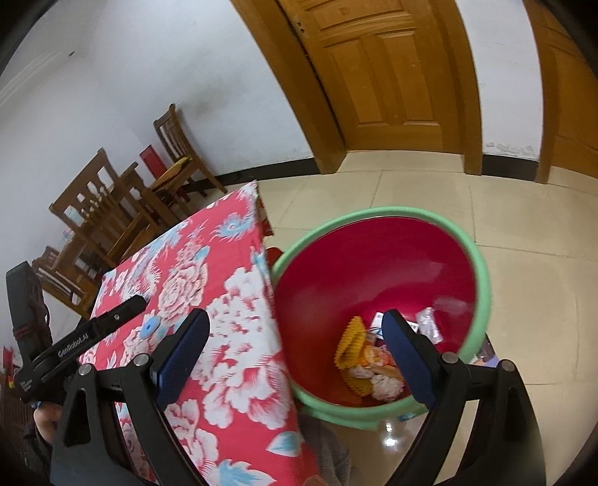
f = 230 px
Query: If you measured from the camera, would the point at column 112, row 164 or the point at column 121, row 235 be closer?
Result: The point at column 121, row 235
Query: I need to know which is nearer the camera, the point at column 265, row 94 or the point at column 196, row 325.
Result: The point at column 196, row 325
Query: How far is the point at column 196, row 325 from the point at column 322, row 91? (in cm)
Result: 150.5 centimetres
Query: How far is the point at column 265, row 94 to the point at column 121, row 235? (in cm)
Result: 114.0 centimetres
Query: What's the distance from my viewpoint to the point at column 322, row 91? (in cm)
Result: 119.2 centimetres
